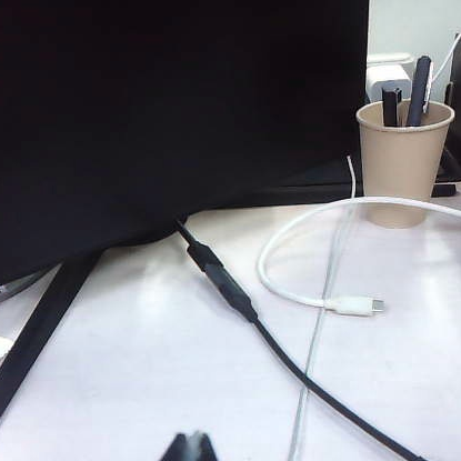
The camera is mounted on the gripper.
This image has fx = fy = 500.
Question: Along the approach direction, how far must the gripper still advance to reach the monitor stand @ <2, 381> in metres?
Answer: roughly 0.17m

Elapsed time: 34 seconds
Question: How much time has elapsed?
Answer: 34 seconds have elapsed.

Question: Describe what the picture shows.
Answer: It shows a pale desk with a dark monitor, black and white cables, and a cup holding pens.

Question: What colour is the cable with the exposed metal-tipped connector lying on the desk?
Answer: That cable is white.

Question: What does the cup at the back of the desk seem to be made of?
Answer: The cup seems to be made of paper.

